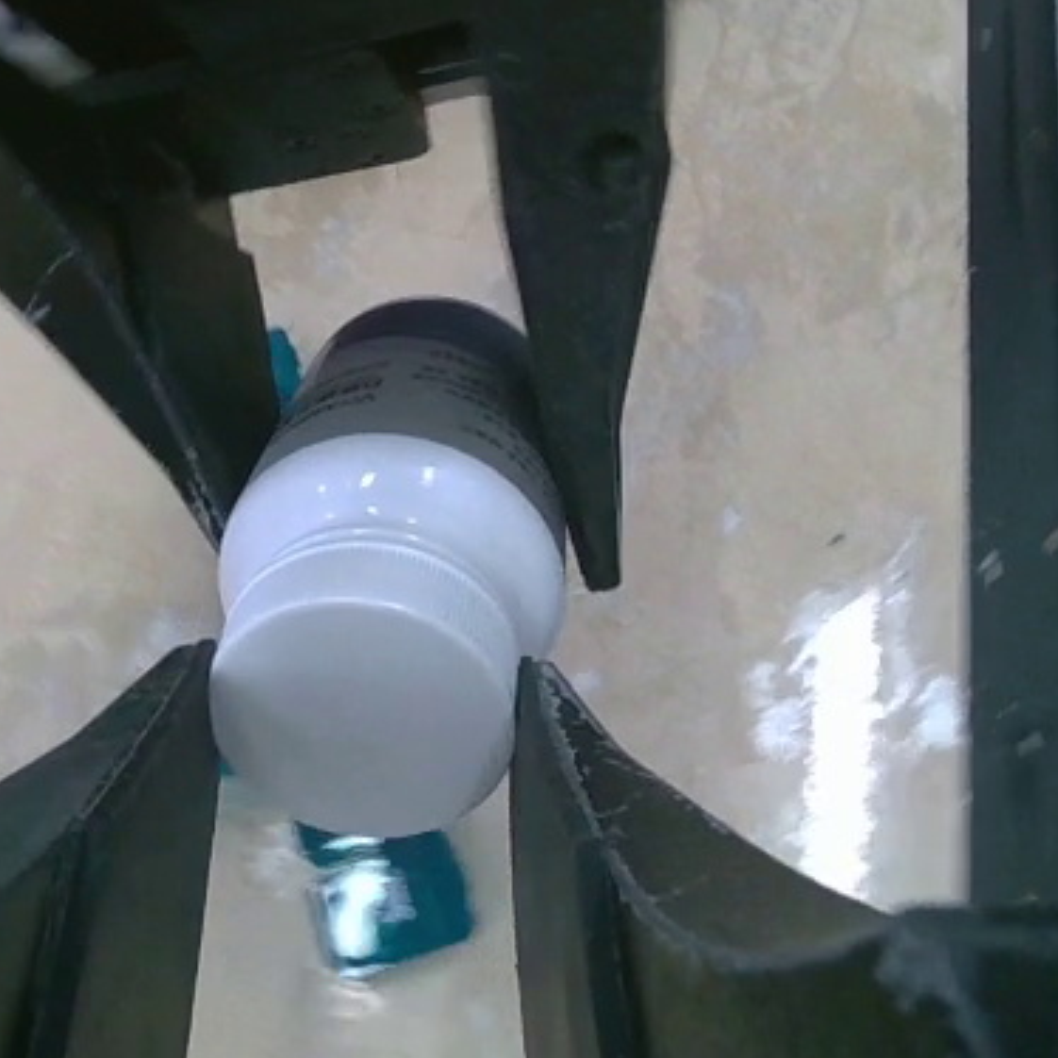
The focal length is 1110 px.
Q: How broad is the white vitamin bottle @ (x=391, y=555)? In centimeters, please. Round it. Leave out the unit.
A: 5
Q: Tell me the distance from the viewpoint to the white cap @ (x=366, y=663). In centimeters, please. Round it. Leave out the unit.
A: 13
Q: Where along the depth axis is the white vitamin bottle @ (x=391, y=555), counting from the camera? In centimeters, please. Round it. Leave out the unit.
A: 13
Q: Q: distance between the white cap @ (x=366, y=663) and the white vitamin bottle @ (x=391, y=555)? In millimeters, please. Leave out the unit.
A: 13
